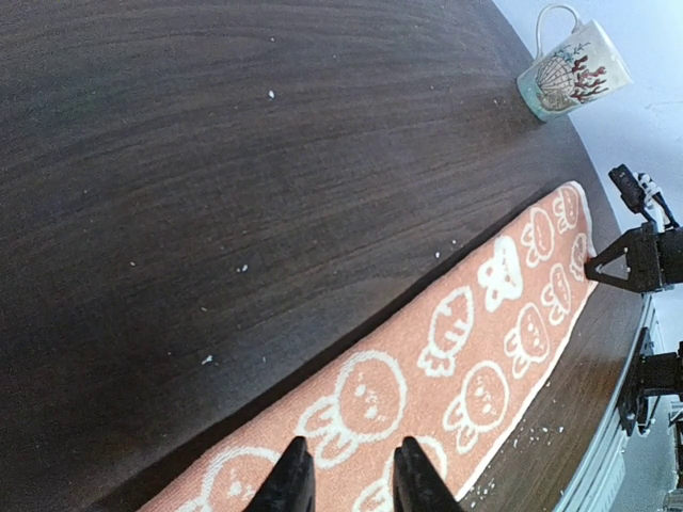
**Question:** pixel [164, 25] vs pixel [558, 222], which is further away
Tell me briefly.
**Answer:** Out of pixel [164, 25] and pixel [558, 222], the one further from the camera is pixel [558, 222].

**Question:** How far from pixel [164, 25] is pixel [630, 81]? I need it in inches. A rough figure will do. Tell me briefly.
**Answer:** The Euclidean distance from pixel [630, 81] to pixel [164, 25] measures 19 inches.

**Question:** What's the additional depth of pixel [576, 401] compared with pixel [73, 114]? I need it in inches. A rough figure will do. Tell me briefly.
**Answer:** The difference in camera distance, pixel [576, 401] minus pixel [73, 114], is 6 inches.

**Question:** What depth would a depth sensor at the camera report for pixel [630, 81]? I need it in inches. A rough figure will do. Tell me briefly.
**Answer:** Relative to the camera, pixel [630, 81] sits at a depth of 12 inches.

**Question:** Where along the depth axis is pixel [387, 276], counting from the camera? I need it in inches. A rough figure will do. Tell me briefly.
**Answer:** Seen from the camera, pixel [387, 276] lies at a depth of 8 inches.

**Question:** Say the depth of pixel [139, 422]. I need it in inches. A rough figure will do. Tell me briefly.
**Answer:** In camera coordinates, pixel [139, 422] has a depth of 5 inches.

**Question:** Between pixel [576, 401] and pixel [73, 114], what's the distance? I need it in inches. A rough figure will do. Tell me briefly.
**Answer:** The estimated distance from pixel [73, 114] to pixel [576, 401] is 18 inches.

